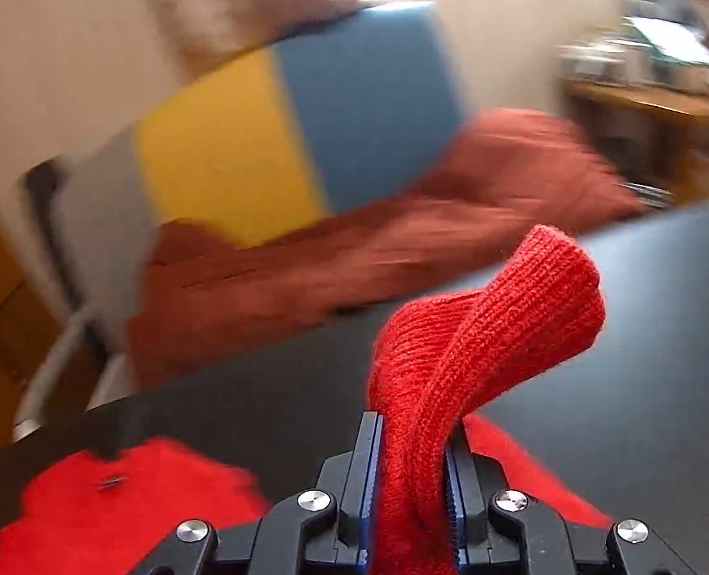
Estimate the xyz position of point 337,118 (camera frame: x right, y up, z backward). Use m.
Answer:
(-0.044, 0.358, -0.794)

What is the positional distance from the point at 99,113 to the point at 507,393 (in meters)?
1.31

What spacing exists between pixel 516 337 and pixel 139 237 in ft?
3.32

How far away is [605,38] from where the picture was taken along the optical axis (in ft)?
2.75

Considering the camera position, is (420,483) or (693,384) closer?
(420,483)

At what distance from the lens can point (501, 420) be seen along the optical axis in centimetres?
26.7

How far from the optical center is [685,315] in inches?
10.27

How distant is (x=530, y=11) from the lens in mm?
869

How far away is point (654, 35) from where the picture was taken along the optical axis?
2.164 ft

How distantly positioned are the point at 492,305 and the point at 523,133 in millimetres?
565

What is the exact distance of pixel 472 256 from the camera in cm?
43.9

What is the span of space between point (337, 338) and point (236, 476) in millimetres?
176

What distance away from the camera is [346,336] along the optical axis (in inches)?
16.28

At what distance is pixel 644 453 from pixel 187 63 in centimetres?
124.3

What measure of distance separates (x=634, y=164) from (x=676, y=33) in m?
0.47

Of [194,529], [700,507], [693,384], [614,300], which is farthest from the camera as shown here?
[614,300]

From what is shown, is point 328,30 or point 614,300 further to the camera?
point 328,30

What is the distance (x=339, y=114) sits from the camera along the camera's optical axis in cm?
79.2

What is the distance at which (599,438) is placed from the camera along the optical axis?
0.22 m

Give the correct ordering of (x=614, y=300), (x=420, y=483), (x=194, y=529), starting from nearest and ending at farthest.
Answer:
(x=194, y=529) → (x=420, y=483) → (x=614, y=300)

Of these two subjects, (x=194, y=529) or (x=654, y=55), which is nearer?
(x=194, y=529)

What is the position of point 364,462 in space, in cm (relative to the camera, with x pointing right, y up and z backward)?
(0.2, -4.3, -9.1)

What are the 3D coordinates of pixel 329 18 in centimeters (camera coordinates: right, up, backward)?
(-7.6, 59.6, -73.6)
